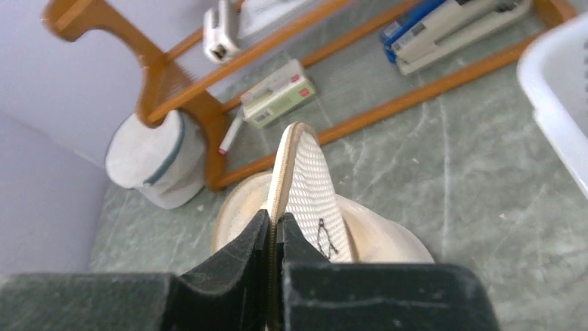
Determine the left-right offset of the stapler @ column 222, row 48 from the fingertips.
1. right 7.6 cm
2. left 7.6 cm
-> 2
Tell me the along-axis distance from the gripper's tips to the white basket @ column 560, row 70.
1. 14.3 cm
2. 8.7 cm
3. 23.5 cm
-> 1
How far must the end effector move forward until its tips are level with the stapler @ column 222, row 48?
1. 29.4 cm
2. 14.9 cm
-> 1
